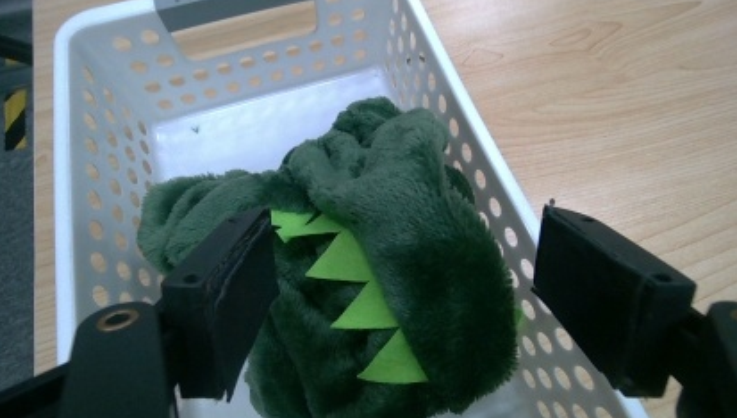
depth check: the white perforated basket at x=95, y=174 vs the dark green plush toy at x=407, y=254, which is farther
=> The white perforated basket.
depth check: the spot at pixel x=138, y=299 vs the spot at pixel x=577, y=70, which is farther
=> The spot at pixel x=577, y=70.
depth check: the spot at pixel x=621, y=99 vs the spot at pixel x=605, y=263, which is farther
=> The spot at pixel x=621, y=99.
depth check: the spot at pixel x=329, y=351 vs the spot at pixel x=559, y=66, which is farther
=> The spot at pixel x=559, y=66.
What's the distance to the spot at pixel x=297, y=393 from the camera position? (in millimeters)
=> Approximately 139 millimeters.
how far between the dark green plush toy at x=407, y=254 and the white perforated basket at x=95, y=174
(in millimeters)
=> Approximately 150 millimeters.
